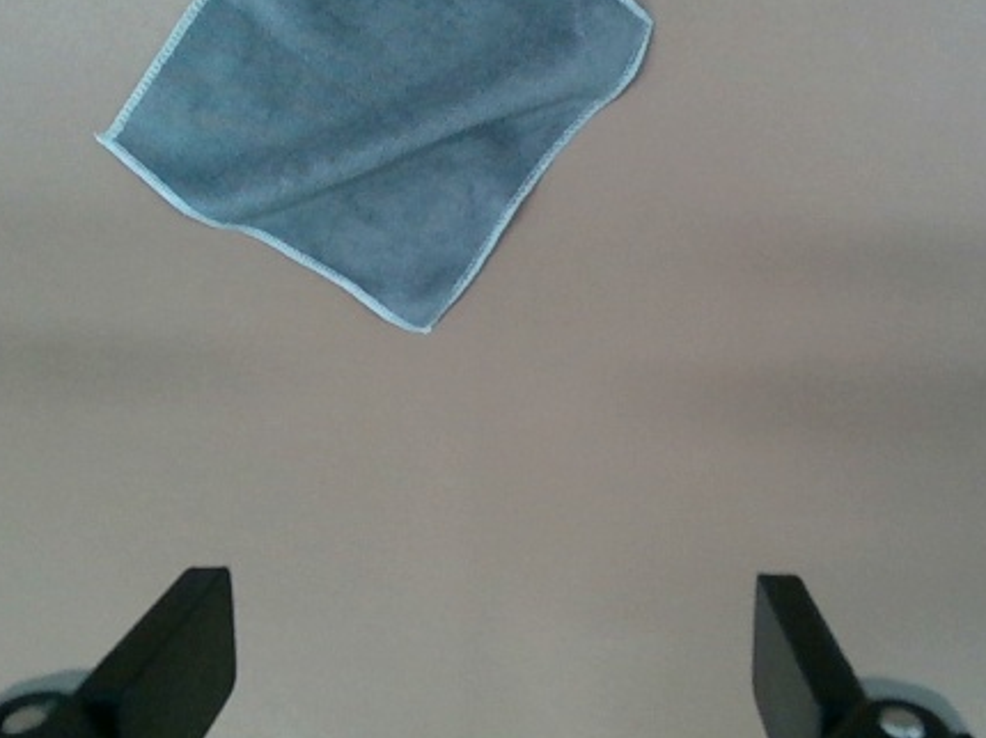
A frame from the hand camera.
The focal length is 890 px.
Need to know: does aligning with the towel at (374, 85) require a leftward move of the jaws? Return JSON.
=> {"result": true}
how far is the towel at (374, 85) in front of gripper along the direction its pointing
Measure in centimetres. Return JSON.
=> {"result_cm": 36}
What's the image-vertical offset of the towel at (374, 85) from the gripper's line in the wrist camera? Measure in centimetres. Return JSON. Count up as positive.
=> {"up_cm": 12}
